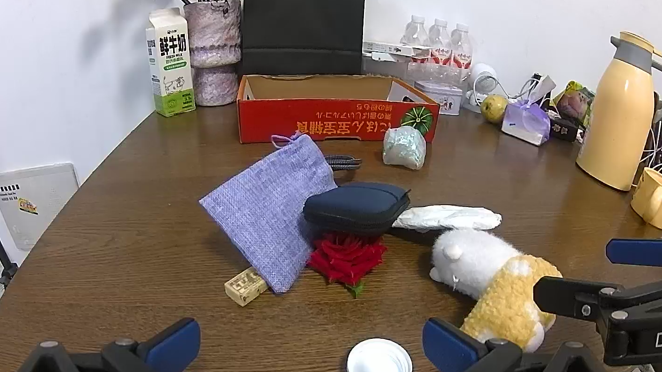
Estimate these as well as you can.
If I crop a thin strip at a time from the right side, which of the white bottle cap at (x=379, y=367) or the small wooden block at (x=247, y=284) stays in the picture longer?
the small wooden block

If you're looking at the white bottle cap at (x=379, y=367) in the image and want to look at the small wooden block at (x=247, y=284) next, which way do you shift your gaze, left or right?
left

